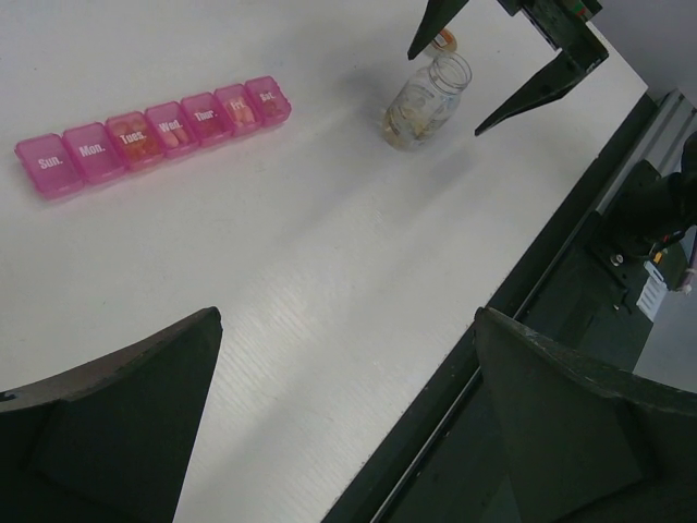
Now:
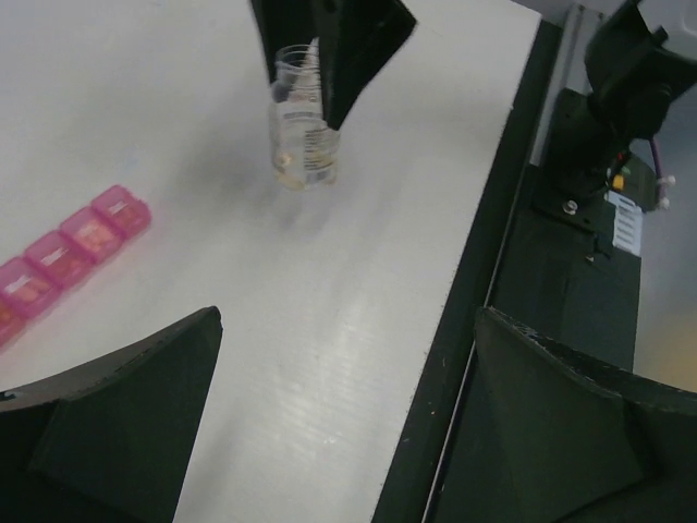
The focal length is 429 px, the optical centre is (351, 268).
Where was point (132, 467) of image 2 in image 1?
on the gripper
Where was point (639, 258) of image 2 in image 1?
[652, 323]
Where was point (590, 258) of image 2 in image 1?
[616, 307]
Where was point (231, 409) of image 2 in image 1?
[304, 304]
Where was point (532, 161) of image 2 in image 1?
[597, 209]
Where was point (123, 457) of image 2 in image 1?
on the gripper
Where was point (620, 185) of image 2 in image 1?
[657, 260]
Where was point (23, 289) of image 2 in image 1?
[170, 132]
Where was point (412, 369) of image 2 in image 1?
[452, 334]
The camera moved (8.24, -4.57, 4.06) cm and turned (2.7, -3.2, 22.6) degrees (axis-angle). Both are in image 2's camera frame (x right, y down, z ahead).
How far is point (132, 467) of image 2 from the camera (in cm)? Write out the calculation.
In image 1: it moves with the camera, so can't triangulate
Estimated depth ≈ 9.1 cm
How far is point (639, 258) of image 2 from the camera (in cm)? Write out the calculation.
In image 1: (652, 323)
Lens distortion: small
With the camera's turn undone = (652, 323) rotated by (-2.7, 3.2, -22.6) degrees = (691, 216)
Shift in x = 691 - 639 = 52 px
Pixels from centre = 691 - 351 = 340 px
Depth = (focal length × move right - pixels from centre × move ahead) / shift = (429 × 8.24 - 340 × 4.06) / 52 = (3534.96 - 1380.4) / 52 = 2154.56 / 52 = 41.4 cm
